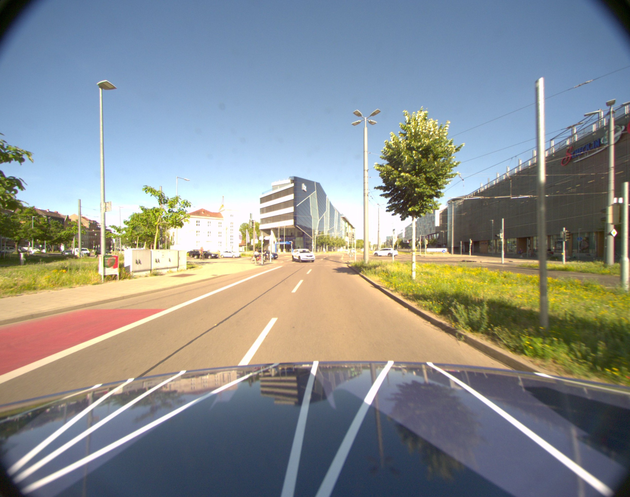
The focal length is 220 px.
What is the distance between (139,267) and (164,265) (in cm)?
159

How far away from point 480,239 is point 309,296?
9324 centimetres

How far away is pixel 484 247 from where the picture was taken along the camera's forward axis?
76783 mm

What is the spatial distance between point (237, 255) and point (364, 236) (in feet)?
102

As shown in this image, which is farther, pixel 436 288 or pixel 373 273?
pixel 373 273

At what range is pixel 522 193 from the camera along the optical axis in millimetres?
56857

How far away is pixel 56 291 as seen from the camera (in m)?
8.43

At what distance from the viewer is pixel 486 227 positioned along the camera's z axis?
74497mm

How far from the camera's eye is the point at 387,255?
4190 centimetres

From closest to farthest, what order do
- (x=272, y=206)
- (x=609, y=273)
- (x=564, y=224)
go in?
(x=609, y=273) → (x=564, y=224) → (x=272, y=206)

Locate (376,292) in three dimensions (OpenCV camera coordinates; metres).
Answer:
(2.21, 1.52, 8.09)

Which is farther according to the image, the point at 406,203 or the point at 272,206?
the point at 272,206

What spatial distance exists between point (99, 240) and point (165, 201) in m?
7.44

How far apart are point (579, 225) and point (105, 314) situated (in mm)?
65641

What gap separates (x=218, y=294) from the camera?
27.7 feet

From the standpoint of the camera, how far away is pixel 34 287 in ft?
28.1

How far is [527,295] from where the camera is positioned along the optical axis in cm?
757

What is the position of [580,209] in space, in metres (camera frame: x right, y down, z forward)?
(49.20, -7.72, 41.28)

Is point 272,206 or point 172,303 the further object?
point 272,206

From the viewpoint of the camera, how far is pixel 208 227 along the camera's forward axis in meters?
77.3

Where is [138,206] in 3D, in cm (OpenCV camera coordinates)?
(-1788, -444, 2221)

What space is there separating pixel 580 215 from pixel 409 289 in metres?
56.7

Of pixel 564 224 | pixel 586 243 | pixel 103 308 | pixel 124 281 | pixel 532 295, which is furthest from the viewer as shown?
pixel 564 224
